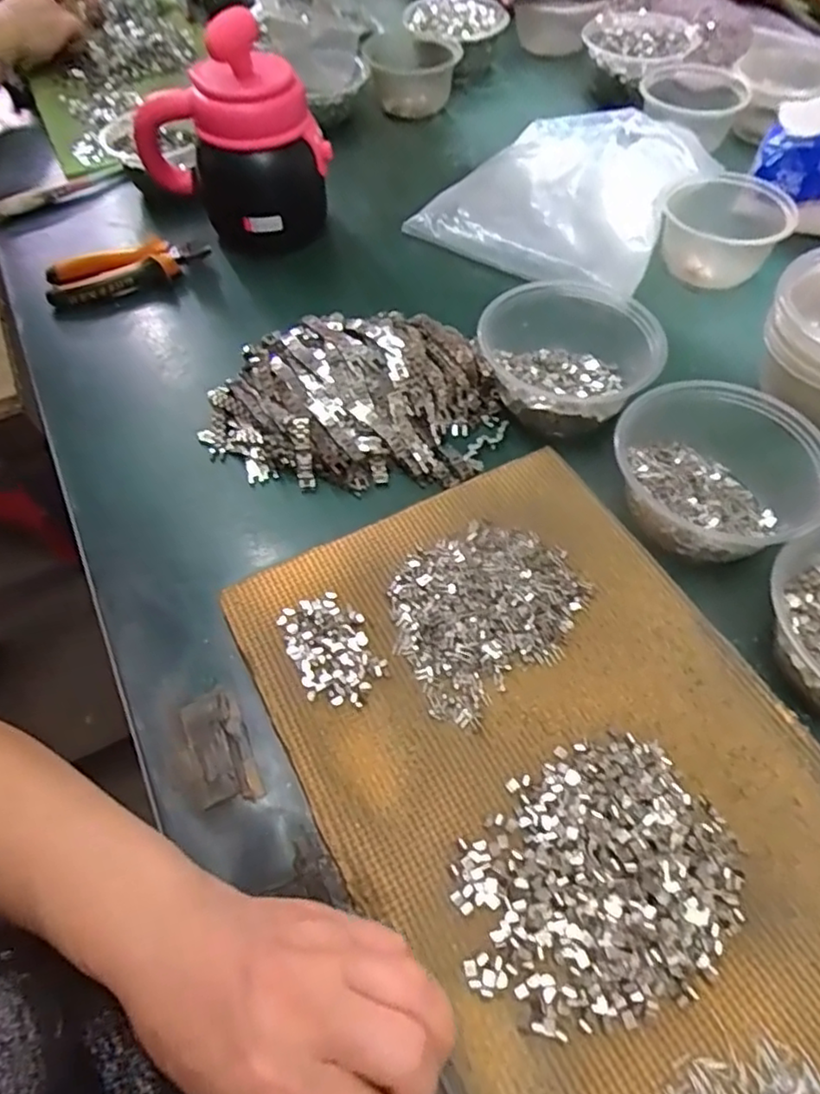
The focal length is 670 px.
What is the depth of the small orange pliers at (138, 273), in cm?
64.0
